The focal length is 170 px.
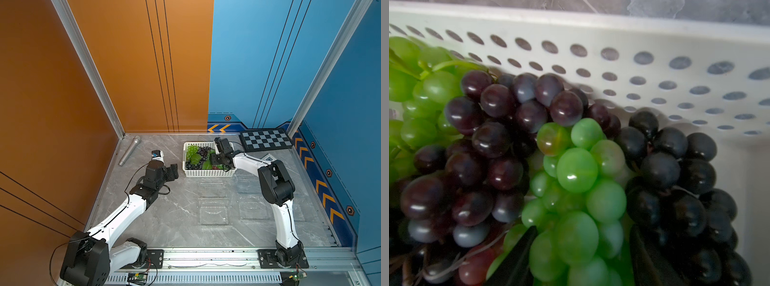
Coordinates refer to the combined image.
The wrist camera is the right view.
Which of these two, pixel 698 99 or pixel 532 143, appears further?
pixel 532 143

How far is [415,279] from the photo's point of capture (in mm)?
90

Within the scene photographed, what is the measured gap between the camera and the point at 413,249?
0.313ft

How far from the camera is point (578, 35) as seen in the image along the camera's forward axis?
0.073m

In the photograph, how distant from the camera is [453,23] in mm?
91

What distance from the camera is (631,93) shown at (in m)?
0.102

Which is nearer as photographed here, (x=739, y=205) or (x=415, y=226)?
(x=415, y=226)

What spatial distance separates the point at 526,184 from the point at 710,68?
0.115 metres

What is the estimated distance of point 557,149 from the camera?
9.5 cm

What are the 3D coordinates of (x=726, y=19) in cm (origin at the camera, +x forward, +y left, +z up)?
(14.3, -13.3, 10.4)

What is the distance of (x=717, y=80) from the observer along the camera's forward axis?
74mm

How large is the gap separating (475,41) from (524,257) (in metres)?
0.111

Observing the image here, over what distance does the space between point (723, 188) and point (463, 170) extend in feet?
0.538

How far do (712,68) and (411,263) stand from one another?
17.4cm

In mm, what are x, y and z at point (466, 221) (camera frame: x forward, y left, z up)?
(86, 57, -37)

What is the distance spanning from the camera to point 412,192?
73 millimetres

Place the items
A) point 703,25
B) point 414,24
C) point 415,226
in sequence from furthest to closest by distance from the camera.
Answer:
point 414,24 → point 415,226 → point 703,25

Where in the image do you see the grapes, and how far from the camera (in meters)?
[577,169], 0.079 meters
